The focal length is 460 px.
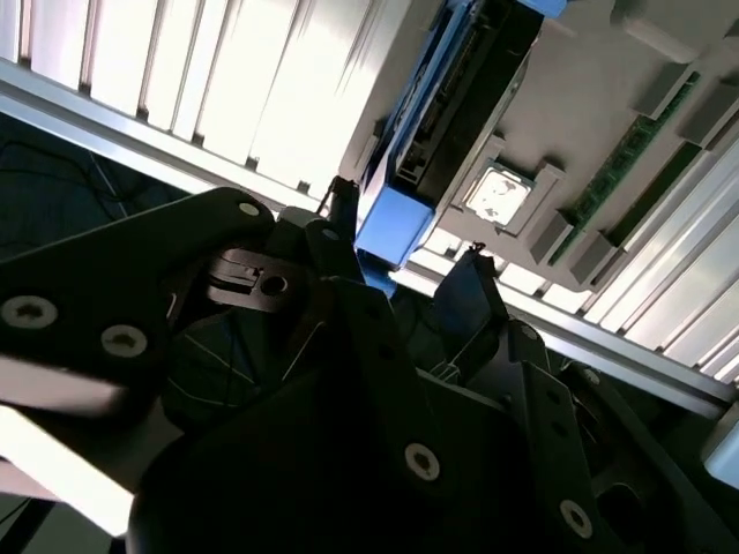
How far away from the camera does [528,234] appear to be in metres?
0.320

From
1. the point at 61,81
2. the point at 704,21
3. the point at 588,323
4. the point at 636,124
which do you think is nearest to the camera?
the point at 704,21

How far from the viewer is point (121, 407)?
6.0 centimetres

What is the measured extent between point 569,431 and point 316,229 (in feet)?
0.234

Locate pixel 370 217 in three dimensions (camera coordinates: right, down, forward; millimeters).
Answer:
(1, -21, 165)

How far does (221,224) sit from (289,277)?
0.063 feet

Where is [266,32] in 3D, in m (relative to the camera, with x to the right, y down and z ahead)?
(-0.062, -0.148, 0.278)

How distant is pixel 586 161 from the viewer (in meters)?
0.296

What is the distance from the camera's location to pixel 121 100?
0.303 meters

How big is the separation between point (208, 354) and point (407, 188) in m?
1.355

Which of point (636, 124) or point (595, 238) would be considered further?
point (595, 238)

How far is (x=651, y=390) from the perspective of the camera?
397 mm

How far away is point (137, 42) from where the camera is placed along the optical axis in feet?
0.934

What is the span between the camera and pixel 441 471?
2.50 inches

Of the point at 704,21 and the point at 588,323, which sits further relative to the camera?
the point at 588,323

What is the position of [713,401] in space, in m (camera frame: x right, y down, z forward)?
(0.305, 0.111, 0.399)

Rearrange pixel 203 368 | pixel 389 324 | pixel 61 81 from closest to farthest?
1. pixel 389 324
2. pixel 61 81
3. pixel 203 368

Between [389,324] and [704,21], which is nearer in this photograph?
[389,324]

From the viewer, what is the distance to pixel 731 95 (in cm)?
25.7

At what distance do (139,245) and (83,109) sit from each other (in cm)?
29.3

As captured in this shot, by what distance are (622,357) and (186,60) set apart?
1.326ft

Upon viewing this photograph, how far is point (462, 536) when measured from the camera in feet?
0.207

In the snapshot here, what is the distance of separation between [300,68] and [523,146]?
0.493 feet
